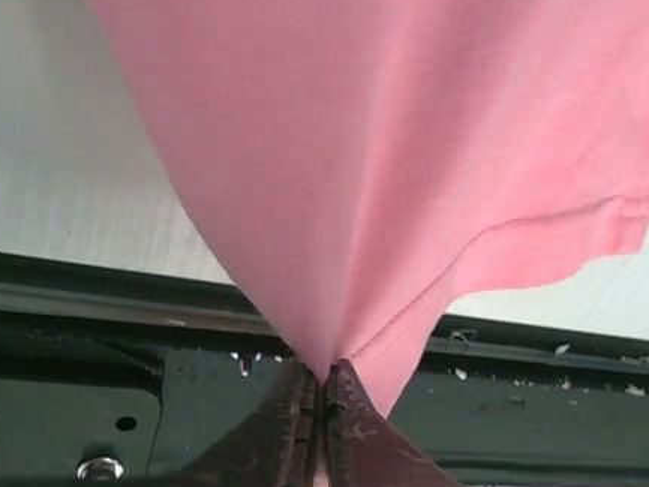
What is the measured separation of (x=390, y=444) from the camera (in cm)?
9.0

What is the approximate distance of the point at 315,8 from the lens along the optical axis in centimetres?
14.4

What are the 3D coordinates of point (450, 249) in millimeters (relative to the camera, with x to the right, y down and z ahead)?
(35, 2, 179)

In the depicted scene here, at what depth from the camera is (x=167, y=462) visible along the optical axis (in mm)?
214

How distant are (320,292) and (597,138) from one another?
0.10m

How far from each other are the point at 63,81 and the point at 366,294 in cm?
8.7

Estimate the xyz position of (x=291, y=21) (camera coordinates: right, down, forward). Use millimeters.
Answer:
(-7, -48, 144)

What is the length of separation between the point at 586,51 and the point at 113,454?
0.19 m

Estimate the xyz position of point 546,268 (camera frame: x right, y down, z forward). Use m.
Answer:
(0.073, 0.009, 0.211)

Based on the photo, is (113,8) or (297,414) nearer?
(297,414)

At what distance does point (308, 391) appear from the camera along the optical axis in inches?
4.54

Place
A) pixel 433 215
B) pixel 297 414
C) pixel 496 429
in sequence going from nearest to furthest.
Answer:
pixel 297 414, pixel 433 215, pixel 496 429

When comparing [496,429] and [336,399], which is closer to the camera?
[336,399]

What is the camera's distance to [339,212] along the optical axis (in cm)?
15.3

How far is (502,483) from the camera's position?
0.27m

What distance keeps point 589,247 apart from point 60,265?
0.16m

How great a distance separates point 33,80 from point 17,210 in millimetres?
34

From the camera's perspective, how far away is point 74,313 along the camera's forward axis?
18.6 cm

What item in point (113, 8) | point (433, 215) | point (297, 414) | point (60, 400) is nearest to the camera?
point (297, 414)

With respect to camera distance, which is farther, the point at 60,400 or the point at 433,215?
the point at 60,400

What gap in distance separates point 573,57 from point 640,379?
15.5 centimetres

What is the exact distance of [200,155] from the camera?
15.1cm

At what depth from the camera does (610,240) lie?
21.3 centimetres
